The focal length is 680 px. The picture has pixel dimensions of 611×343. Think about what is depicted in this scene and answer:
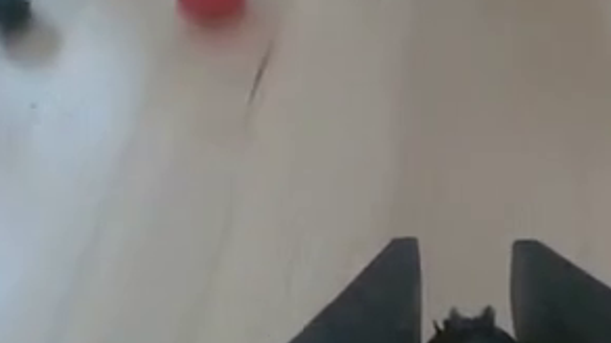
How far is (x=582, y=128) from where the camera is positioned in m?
0.18

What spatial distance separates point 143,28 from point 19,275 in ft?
0.36

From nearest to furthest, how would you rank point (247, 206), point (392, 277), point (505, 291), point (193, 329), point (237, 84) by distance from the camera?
1. point (392, 277)
2. point (505, 291)
3. point (193, 329)
4. point (247, 206)
5. point (237, 84)

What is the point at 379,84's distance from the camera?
0.21m

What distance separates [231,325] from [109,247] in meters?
0.05

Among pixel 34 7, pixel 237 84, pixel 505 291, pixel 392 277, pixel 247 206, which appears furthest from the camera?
pixel 34 7

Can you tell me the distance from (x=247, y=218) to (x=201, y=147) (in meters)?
0.04

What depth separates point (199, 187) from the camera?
0.695 feet

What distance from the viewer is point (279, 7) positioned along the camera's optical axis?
25.8 cm

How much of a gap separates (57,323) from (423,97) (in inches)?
4.80

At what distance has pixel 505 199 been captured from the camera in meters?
0.17

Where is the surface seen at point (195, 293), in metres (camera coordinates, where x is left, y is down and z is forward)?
(0.029, 0.033, 0.187)

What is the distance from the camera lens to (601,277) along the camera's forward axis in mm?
151

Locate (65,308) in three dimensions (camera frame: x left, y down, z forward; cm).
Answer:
(6.6, 3.8, 19.9)

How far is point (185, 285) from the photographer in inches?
7.48

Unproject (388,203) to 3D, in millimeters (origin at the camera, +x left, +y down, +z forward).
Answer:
(-23, 9, 185)

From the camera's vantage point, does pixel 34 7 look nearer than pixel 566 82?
No

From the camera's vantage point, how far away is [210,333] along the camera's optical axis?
17.8 cm

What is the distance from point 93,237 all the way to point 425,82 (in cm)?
11.0

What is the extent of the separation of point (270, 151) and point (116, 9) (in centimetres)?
12.0

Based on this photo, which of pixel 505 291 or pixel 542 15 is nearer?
pixel 505 291

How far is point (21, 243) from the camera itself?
221 mm

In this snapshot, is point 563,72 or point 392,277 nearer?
point 392,277
